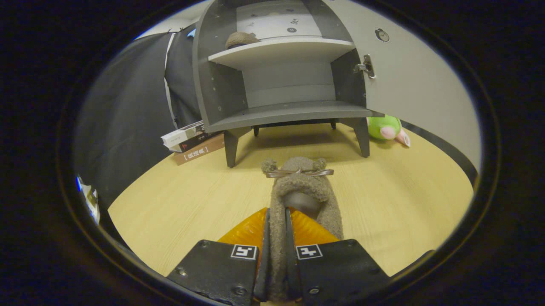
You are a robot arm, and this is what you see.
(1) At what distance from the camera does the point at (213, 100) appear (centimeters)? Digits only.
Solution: 27.6
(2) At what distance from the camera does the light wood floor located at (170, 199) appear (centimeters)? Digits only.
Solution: 22.2
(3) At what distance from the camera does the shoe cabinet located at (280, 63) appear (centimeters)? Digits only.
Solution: 39.7
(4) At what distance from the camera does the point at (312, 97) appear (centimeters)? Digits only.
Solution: 46.6
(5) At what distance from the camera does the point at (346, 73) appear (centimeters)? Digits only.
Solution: 28.9
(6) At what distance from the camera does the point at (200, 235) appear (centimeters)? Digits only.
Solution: 14.3
